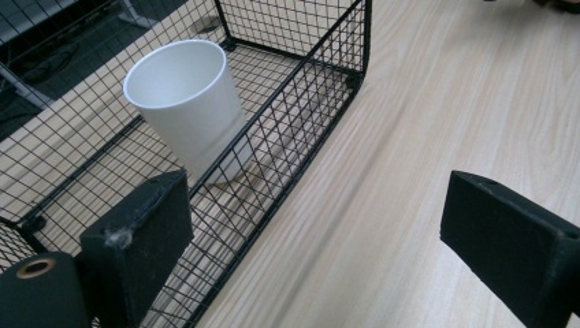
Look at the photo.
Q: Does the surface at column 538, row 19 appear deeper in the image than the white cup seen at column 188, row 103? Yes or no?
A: Yes
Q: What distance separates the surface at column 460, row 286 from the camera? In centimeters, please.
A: 20.3
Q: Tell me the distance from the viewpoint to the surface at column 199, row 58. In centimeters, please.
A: 23.1
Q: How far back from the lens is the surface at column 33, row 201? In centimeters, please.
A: 29.7
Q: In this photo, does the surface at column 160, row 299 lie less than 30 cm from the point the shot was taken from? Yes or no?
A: Yes
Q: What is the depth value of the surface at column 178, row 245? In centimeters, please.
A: 8.2
